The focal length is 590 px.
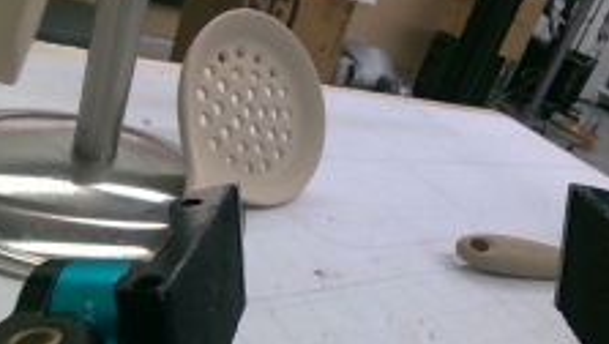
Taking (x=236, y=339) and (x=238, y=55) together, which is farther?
(x=238, y=55)

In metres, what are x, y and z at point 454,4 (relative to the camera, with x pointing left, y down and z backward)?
(-0.819, -0.908, -3.204)

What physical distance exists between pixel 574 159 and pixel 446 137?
21.0 cm

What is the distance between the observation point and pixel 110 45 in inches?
9.78

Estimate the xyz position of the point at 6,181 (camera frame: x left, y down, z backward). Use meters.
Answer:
(0.120, 0.004, -0.249)

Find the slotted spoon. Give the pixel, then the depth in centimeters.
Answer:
(255,121), 32.8 centimeters

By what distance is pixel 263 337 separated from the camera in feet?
0.743

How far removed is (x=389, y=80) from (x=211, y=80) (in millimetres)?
2409

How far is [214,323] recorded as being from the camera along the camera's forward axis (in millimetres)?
89

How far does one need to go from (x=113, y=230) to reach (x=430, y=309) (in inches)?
5.88

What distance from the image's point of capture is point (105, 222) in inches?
9.82

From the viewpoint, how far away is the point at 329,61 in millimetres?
2163

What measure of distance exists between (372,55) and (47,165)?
8.133ft

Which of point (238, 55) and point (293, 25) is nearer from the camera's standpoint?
point (238, 55)

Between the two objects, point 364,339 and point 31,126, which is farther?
point 31,126

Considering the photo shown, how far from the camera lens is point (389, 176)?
0.422m

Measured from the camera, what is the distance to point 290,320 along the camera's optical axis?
241 mm

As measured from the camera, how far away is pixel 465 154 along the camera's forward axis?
534mm
